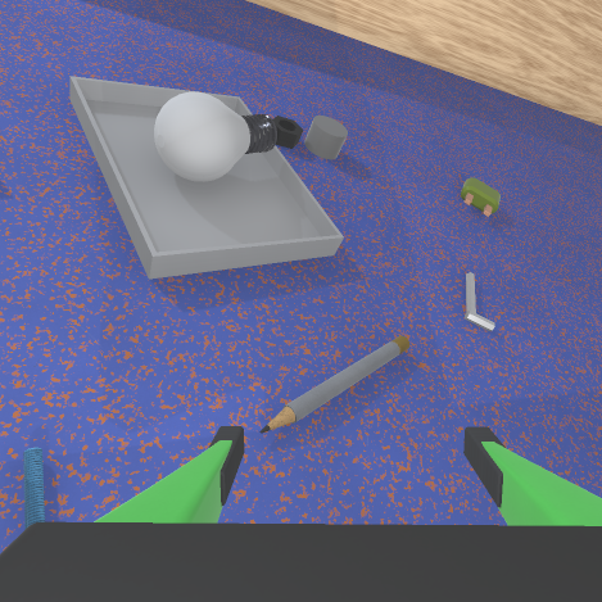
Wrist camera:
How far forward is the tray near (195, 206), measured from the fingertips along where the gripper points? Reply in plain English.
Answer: Estimated 5.6 in.
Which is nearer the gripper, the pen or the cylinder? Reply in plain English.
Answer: That's the pen.
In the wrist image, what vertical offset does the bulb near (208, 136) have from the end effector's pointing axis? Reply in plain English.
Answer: You need 5.1 in up.
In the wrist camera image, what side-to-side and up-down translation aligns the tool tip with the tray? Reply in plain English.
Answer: Move the gripper 3.7 in to the left and 3.6 in up.
